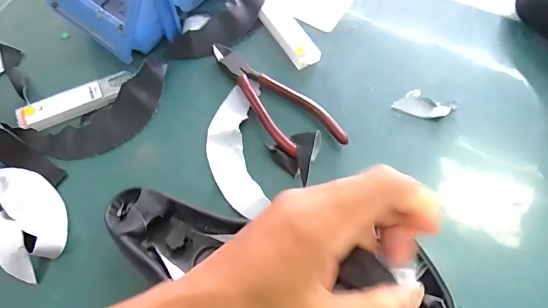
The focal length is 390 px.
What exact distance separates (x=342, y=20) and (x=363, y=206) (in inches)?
11.73

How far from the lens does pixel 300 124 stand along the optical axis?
14.03 inches

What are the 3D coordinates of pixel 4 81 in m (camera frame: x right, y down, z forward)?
(-0.269, -0.072, 0.381)

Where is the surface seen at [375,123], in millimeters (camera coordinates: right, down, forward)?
(92, -27, 364)

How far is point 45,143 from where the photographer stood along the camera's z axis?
34.9 centimetres

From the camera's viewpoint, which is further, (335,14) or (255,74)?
(335,14)

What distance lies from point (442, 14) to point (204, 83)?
0.259 meters

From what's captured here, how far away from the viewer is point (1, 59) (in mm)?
394

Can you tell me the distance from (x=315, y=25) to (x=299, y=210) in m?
0.288

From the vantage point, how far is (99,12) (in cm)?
36.1

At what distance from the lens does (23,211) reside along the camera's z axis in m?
0.313

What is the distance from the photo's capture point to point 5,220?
0.300 metres

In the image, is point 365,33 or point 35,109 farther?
point 365,33

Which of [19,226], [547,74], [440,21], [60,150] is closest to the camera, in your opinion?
[19,226]

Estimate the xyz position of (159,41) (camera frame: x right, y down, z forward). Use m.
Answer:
(-0.117, -0.114, 0.397)

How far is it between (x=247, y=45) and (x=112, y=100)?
145mm

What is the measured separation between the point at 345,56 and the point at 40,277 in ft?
1.104

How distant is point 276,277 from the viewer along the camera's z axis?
0.157 m

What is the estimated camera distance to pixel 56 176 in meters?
0.338

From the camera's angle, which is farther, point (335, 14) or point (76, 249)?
point (335, 14)

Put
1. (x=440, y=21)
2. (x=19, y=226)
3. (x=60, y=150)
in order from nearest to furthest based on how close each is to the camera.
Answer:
(x=19, y=226)
(x=60, y=150)
(x=440, y=21)

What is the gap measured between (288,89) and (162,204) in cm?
15.8

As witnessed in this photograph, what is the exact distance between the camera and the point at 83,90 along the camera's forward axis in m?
0.363
